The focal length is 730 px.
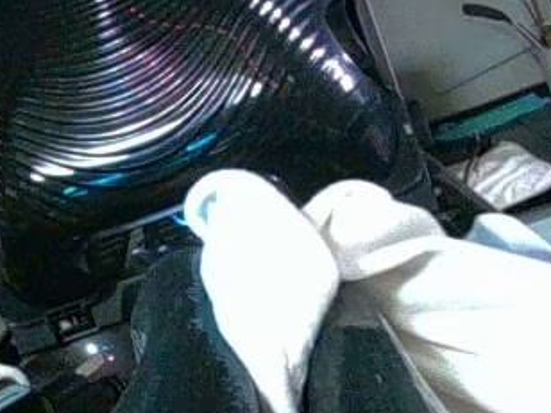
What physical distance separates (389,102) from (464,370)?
0.62 metres

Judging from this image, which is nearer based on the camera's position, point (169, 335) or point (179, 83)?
point (169, 335)

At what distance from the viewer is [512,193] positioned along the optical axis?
119.6cm

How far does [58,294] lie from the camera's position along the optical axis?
2.587ft

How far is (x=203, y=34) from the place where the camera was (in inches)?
29.49

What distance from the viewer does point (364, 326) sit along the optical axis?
3.02 inches

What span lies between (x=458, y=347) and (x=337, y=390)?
0.04 meters

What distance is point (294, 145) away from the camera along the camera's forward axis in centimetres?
71.2

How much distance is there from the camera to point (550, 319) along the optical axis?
9.8 cm

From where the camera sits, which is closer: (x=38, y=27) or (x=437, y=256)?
(x=437, y=256)

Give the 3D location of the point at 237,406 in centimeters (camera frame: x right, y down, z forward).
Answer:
(-0.4, 1.8, 6.5)

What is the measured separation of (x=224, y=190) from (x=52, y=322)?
0.76 m

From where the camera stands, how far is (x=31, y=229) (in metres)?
0.78

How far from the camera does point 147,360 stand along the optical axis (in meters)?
0.07

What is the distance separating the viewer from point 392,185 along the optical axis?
0.71 meters

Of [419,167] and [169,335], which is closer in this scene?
[169,335]

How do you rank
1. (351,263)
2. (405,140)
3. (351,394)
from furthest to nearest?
(405,140) → (351,263) → (351,394)

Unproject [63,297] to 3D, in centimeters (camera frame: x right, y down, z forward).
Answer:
(-24.0, 10.3, 79.0)

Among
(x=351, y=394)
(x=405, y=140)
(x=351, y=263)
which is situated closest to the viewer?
(x=351, y=394)

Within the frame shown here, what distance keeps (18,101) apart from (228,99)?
23.4 cm

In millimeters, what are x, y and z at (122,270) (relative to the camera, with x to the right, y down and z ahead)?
(-171, 72, 787)

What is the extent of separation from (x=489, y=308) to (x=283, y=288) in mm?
35

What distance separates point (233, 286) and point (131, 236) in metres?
0.71
